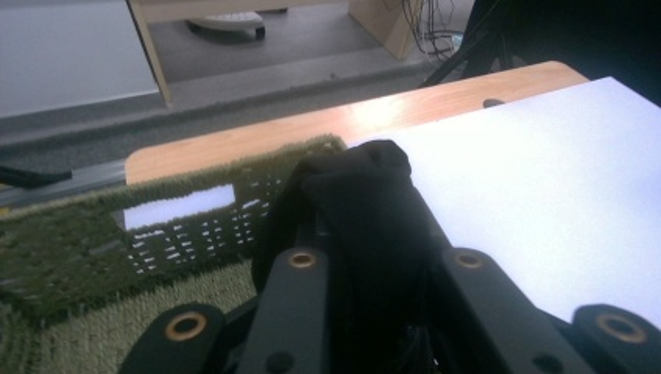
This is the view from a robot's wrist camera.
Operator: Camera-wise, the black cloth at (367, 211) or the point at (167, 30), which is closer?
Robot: the black cloth at (367, 211)
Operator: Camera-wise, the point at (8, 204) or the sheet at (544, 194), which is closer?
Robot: the sheet at (544, 194)
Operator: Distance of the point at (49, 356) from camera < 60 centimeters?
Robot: yes
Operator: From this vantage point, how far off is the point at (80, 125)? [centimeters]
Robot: 124.7 centimeters
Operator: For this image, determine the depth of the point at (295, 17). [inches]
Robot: 78.4 inches
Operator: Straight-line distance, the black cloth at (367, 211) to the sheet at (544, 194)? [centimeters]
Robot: 41.6 centimeters
